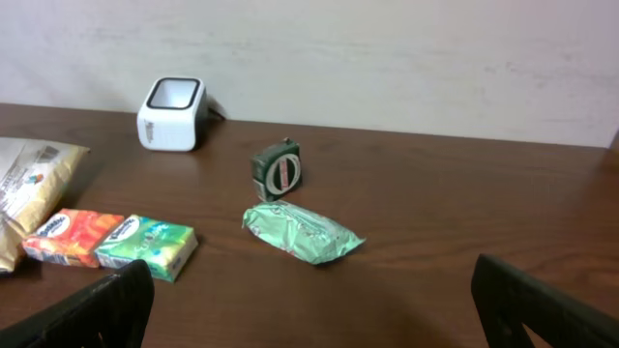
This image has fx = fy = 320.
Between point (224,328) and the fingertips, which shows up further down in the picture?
In the picture, point (224,328) appears further down.
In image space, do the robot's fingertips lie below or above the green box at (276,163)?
The robot's fingertips appear below the green box at (276,163) in the photo.
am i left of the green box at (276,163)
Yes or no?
No.
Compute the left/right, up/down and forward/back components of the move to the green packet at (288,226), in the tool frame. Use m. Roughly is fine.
The gripper should go 0.02 metres to the left, 0.11 metres down and 0.19 metres forward.
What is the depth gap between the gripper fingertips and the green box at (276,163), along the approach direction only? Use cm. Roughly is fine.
27 centimetres along the approach axis.
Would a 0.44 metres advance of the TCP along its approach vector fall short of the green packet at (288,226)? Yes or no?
No.
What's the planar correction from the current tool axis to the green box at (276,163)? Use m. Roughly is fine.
To center the green box at (276,163) on the tool axis, the gripper moves 0.04 metres to the left and 0.07 metres down.
